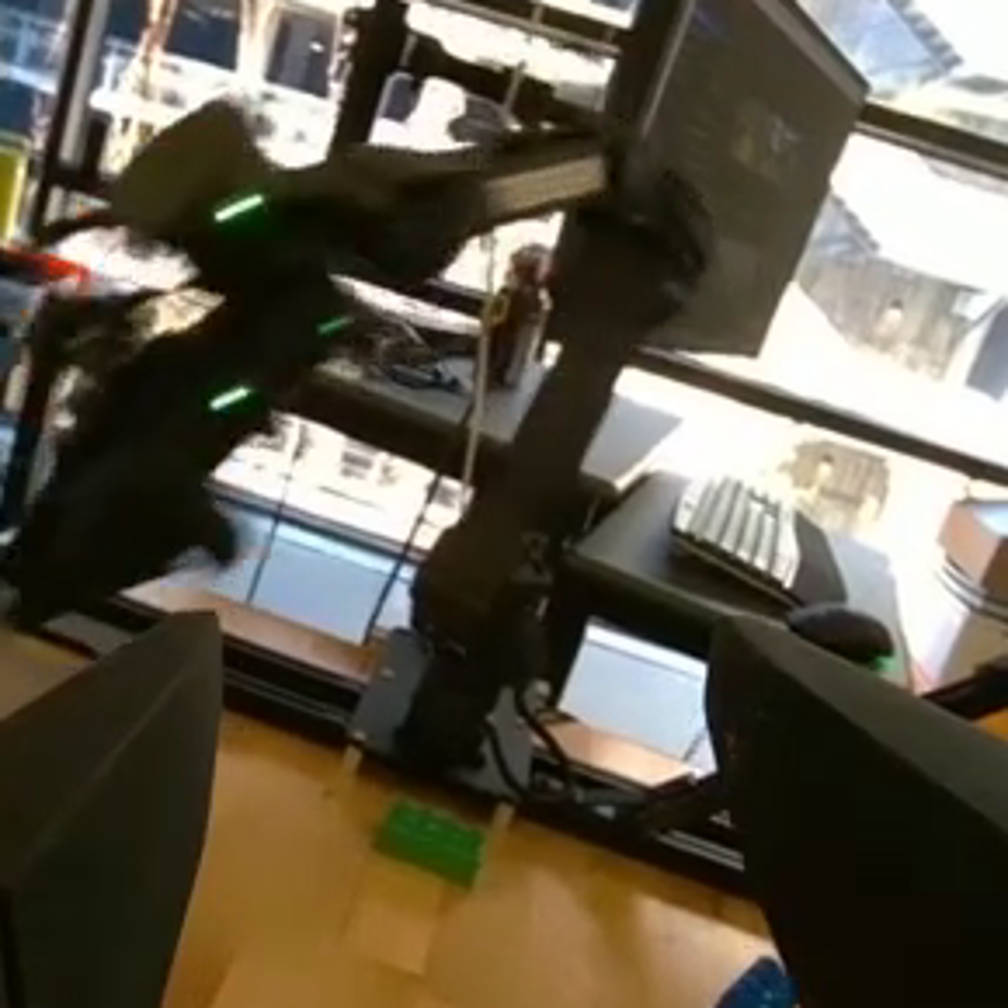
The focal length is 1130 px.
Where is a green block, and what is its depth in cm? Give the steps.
Location: (429, 842)
Edge pixels: (382, 821), (482, 862)
Span in the image = √((482 - 382)² + (862 - 821)²) = 108 px
Real span ≈ 6.6 cm
Depth = focal length · real span / span in the image = 1130 · 6.6 / 108 = 69.1 cm
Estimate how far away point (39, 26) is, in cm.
346.2
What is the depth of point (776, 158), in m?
1.26
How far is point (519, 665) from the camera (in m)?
0.76
